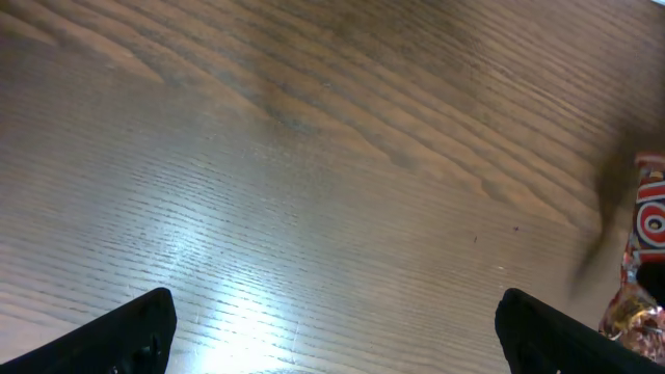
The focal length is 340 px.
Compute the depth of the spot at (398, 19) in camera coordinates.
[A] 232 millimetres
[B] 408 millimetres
A
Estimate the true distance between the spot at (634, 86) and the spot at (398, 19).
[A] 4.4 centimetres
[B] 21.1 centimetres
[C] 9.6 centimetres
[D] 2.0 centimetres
B
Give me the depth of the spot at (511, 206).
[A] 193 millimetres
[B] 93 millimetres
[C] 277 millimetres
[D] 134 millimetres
C
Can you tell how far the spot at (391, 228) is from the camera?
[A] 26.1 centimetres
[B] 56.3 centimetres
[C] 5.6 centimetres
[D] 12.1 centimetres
A
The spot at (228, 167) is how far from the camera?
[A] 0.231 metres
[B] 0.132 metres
A
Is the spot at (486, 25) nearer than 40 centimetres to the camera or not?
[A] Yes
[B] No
A
